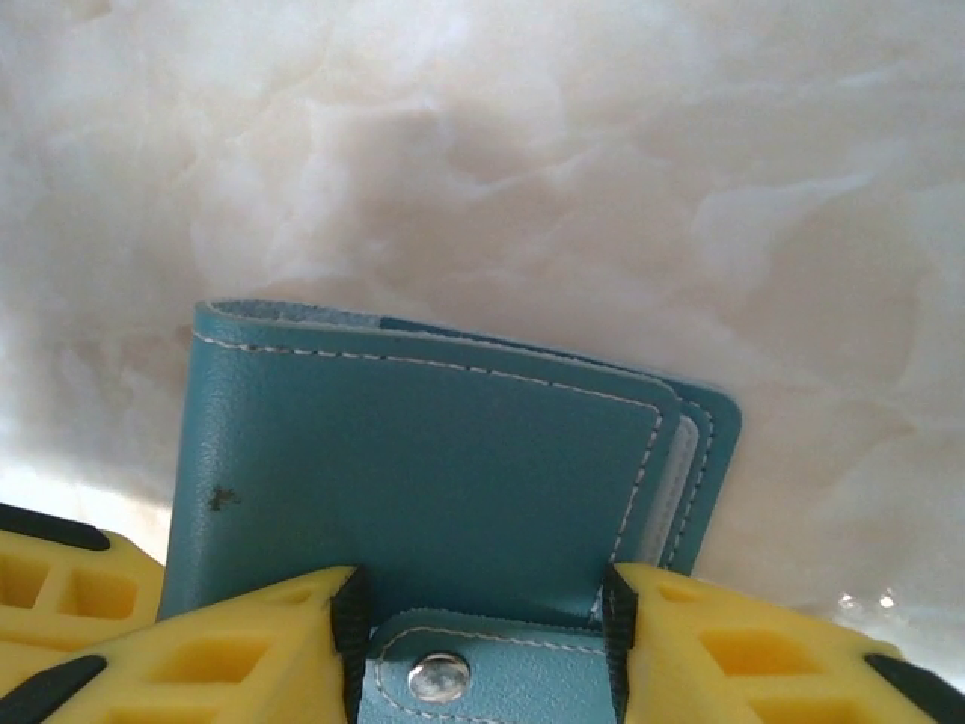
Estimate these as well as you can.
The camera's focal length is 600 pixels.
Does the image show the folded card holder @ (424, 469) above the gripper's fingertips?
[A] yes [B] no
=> A
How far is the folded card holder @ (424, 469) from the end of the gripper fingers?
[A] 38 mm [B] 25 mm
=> B
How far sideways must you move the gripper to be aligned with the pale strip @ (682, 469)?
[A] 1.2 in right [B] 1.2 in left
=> A
